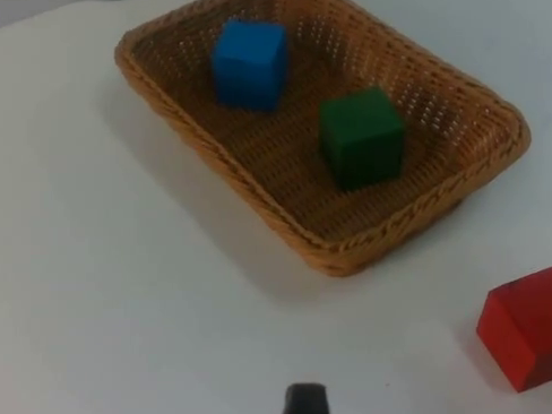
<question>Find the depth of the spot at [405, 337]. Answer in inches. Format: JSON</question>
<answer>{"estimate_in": 17.7}</answer>
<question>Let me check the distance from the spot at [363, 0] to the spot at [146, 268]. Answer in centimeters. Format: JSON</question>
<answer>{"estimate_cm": 37.4}</answer>
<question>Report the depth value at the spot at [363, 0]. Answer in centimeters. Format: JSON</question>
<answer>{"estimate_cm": 70.9}</answer>
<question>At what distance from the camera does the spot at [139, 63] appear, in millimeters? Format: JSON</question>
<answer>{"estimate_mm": 569}</answer>
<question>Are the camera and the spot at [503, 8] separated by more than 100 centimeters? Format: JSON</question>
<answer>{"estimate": false}</answer>
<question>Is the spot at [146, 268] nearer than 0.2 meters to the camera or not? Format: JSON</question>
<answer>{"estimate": false}</answer>
